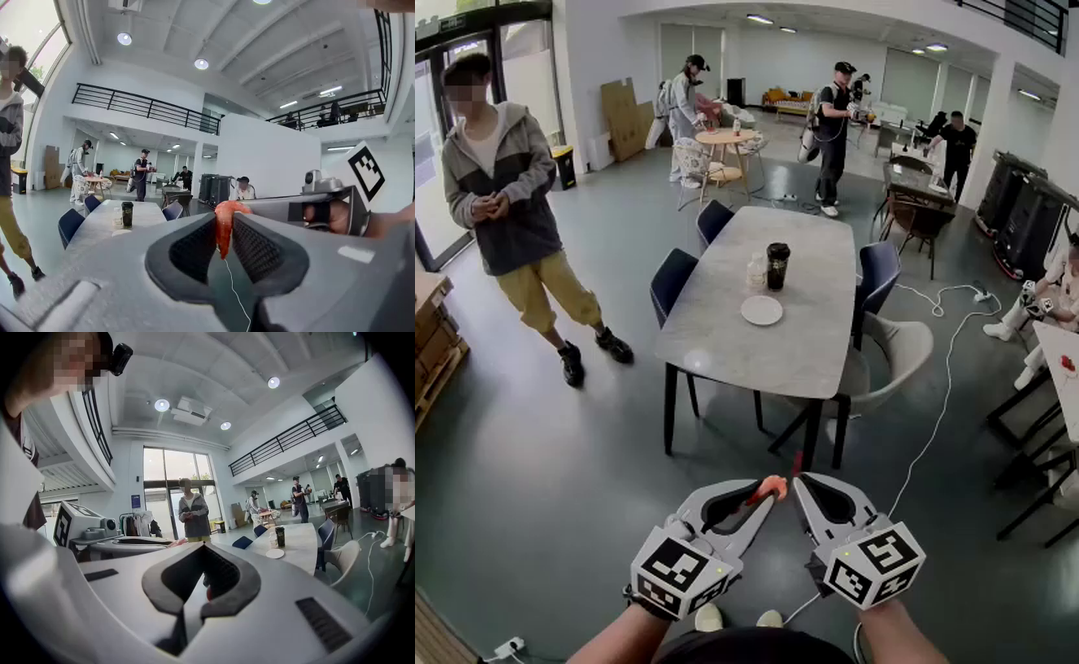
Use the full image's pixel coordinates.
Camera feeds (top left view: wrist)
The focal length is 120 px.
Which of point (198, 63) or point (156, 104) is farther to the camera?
point (156, 104)

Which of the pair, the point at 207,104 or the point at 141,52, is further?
the point at 207,104

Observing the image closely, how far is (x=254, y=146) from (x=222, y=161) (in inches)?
67.52

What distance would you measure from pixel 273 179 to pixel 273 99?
6496 mm

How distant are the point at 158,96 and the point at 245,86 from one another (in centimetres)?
479.8

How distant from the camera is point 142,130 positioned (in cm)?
416.5

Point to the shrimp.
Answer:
(224, 229)

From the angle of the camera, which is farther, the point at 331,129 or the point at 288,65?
the point at 288,65

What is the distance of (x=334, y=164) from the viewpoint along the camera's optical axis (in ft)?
9.297

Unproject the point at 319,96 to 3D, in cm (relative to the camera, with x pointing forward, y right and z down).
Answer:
(432.1, 589.9, -368.8)

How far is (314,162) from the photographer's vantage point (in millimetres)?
1925

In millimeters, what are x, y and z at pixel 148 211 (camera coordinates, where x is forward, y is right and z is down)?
(1277, -643, 490)

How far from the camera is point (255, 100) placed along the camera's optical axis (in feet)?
21.217

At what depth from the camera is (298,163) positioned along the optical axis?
221.3 cm

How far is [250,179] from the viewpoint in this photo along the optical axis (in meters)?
3.462

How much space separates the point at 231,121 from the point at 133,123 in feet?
11.943

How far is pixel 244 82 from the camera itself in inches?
218.06

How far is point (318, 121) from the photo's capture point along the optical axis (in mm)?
3144
